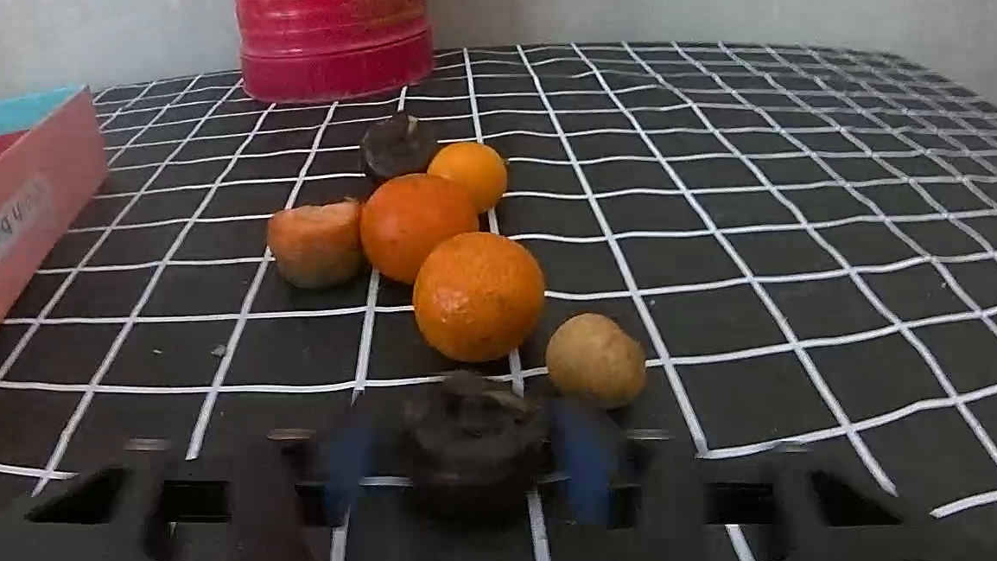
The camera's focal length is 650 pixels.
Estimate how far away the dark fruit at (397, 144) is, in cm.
29.5
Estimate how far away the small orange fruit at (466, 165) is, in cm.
26.4
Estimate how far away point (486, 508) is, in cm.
12.5
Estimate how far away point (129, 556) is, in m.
0.058
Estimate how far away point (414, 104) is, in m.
0.403
